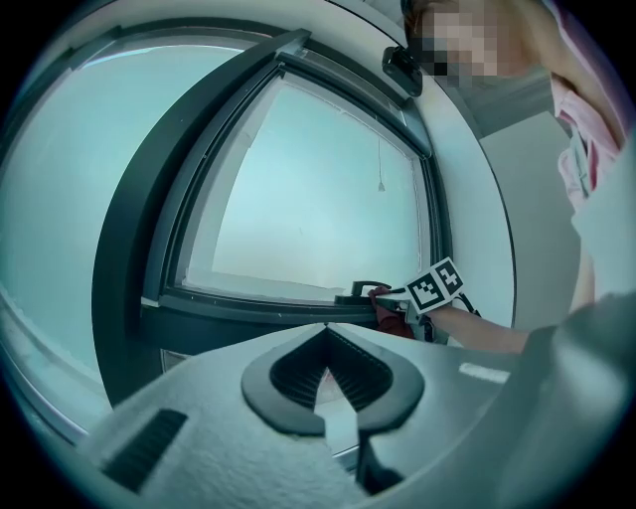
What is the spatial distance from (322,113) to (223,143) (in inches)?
15.80

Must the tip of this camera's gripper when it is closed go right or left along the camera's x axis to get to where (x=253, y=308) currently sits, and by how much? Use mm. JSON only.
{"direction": "left", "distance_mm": 119}

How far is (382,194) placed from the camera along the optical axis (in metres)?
0.508

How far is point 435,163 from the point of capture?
0.598 meters

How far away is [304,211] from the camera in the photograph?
36.4 cm

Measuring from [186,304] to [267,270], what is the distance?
166 millimetres

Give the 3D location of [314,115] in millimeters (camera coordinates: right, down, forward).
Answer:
(-21, -478, 417)

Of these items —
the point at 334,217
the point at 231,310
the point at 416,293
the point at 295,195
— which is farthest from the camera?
the point at 334,217

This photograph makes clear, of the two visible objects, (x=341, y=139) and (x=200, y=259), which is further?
(x=341, y=139)

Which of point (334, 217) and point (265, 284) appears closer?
point (265, 284)

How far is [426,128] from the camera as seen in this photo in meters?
0.656

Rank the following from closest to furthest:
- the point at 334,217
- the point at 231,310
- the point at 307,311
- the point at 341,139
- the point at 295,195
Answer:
1. the point at 231,310
2. the point at 307,311
3. the point at 295,195
4. the point at 334,217
5. the point at 341,139

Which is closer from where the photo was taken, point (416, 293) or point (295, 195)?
point (416, 293)

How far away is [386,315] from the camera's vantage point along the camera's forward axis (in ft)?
1.029

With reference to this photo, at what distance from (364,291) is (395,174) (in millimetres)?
521

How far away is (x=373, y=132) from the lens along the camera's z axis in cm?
55.0

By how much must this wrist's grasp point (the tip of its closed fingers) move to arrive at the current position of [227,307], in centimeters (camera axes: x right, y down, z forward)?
(-15.7, 3.5, 9.9)

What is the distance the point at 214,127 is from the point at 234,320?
35.6 cm

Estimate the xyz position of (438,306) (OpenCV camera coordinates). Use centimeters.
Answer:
(19.3, 8.9, 20.0)

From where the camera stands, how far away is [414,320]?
0.237 metres

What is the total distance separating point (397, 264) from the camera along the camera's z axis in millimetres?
505

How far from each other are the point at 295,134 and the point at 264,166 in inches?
6.26

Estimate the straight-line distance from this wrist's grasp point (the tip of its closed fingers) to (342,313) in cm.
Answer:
21.4

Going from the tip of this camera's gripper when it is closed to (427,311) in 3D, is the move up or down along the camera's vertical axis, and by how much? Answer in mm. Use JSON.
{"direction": "down", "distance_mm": 49}

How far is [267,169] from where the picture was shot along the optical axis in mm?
332

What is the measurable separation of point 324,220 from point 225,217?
9.29 inches

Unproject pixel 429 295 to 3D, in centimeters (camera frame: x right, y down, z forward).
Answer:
(17.9, 7.1, 20.9)
